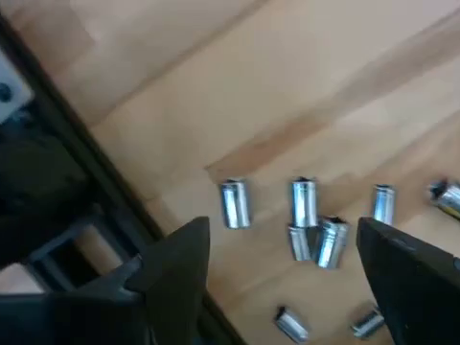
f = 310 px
1. How far apart sideways are the gripper tips and the loose silver sockets @ 307,218, and in what direction?
18 millimetres right
2. Looking down the gripper's axis, how far ahead of the tips is the loose silver sockets @ 307,218?
59 millimetres
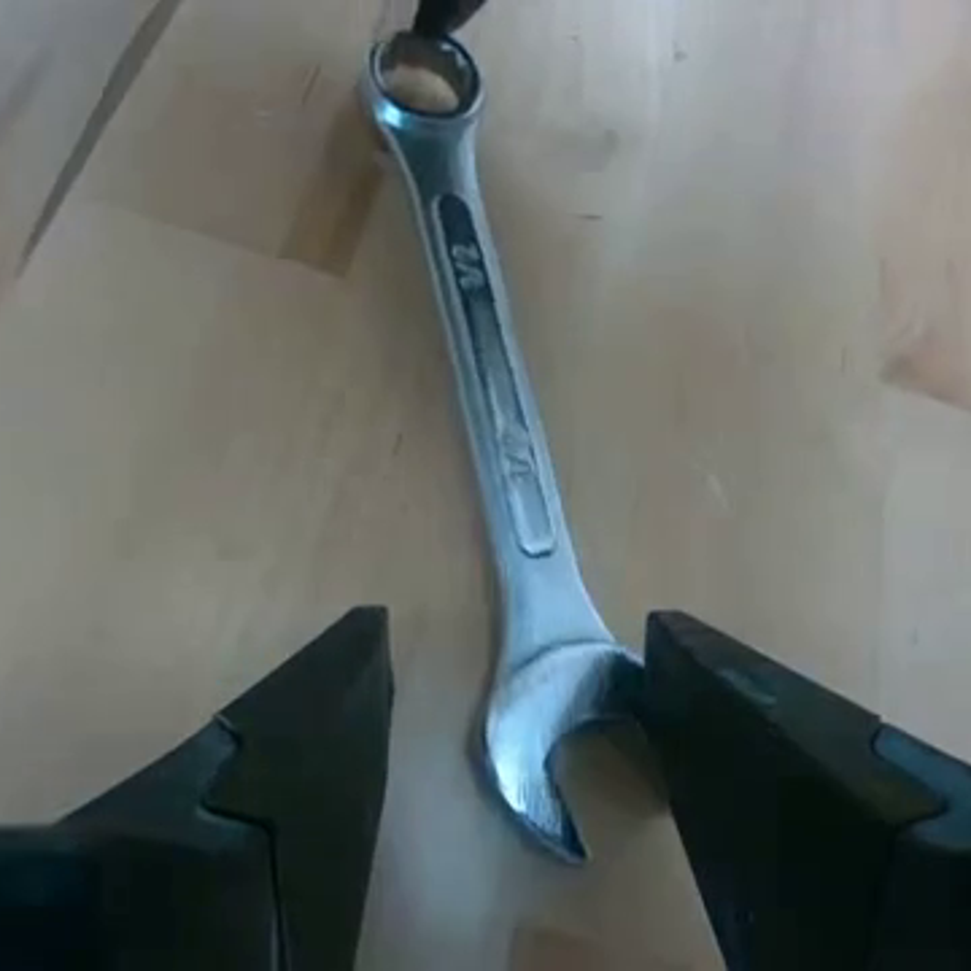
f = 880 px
3. How far apart sideways are the gripper tips and the silver wrench @ 497,405, and in what direction?
3 millimetres left
4. Looking down the gripper's axis, how far ahead of the tips is the silver wrench @ 497,405?
6 millimetres
